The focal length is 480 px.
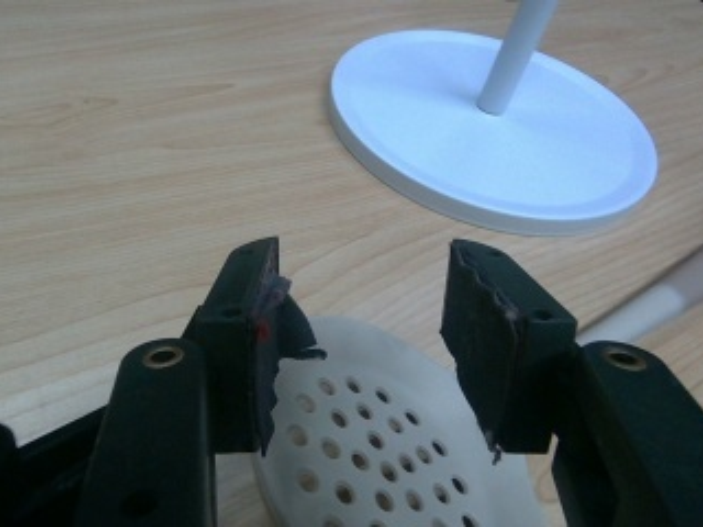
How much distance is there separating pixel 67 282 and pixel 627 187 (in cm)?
29.6

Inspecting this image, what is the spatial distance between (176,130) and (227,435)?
230mm

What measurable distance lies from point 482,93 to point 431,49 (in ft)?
0.247

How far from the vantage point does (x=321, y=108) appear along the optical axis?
0.304 m

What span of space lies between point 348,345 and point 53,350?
11.2cm

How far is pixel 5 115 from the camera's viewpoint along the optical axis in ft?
0.824

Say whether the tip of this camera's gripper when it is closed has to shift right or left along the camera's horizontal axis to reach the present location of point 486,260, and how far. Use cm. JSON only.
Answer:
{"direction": "right", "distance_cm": 2.4}

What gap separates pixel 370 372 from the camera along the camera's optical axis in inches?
7.00

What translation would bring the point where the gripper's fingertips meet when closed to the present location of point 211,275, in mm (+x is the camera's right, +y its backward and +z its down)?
(-64, -95, 3)

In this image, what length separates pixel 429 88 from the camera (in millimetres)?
322

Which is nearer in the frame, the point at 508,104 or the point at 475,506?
the point at 475,506

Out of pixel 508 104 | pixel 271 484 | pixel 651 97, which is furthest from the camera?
pixel 651 97

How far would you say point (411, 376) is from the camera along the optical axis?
0.180 meters

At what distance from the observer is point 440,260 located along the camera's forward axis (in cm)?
23.6

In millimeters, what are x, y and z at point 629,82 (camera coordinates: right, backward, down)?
(224, -398, -147)

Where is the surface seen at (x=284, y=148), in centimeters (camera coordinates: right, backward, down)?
(-3.9, -27.2, -6.6)

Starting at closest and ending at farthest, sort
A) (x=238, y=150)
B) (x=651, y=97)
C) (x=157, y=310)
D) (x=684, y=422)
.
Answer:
(x=684, y=422) < (x=157, y=310) < (x=238, y=150) < (x=651, y=97)

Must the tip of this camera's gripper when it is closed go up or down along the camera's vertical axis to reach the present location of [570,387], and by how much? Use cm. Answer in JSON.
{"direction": "down", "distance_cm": 1.7}

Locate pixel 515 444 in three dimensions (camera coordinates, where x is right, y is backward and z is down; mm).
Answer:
(27, -82, 31)

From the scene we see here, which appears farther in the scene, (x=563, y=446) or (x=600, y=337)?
(x=600, y=337)

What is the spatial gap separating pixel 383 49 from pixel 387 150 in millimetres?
119

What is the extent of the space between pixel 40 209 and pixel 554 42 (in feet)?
1.382

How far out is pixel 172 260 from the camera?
0.209m

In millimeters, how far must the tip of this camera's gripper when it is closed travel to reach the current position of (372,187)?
157

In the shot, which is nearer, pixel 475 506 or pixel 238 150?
pixel 475 506

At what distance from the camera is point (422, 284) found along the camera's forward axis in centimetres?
22.4

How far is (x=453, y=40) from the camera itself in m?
0.374
